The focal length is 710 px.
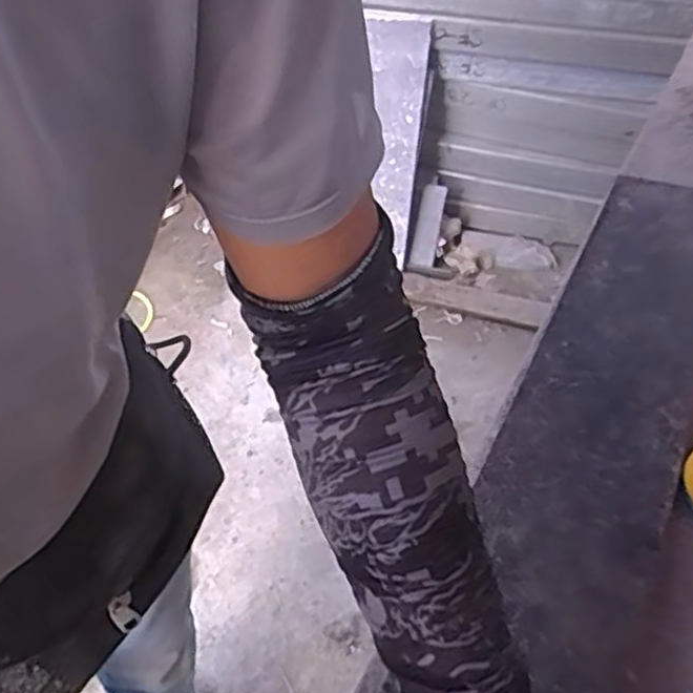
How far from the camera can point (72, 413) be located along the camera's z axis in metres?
0.330

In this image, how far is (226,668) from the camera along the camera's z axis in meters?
1.251

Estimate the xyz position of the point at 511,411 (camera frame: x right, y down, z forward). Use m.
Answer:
(0.137, 0.052, 0.597)

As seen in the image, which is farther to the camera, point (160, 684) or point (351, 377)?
point (160, 684)

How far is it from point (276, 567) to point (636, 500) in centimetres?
97.9

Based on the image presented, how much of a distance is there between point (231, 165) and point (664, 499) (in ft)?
1.458

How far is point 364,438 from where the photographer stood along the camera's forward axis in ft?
1.088

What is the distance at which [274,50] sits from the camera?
22.3cm

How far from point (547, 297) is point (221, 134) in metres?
1.782

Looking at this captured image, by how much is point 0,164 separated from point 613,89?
164.0 cm

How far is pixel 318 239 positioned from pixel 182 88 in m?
0.106

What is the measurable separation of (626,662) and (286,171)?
0.397 m

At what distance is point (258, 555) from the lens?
4.578 ft

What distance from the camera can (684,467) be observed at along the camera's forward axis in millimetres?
557

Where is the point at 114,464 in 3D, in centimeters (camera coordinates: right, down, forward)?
(-13.5, 6.8, 41.8)

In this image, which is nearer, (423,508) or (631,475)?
(423,508)

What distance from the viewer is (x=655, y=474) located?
561mm

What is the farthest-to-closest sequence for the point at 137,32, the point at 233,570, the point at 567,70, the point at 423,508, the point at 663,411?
the point at 567,70 → the point at 233,570 → the point at 663,411 → the point at 423,508 → the point at 137,32

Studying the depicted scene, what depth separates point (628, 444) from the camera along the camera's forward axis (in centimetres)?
57.9

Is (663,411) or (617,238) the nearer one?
(663,411)

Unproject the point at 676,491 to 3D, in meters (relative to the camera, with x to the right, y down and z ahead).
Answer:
(0.249, 0.109, 0.552)

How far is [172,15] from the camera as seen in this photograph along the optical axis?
0.647 ft

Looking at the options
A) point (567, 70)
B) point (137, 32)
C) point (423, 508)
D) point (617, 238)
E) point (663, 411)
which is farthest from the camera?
point (567, 70)
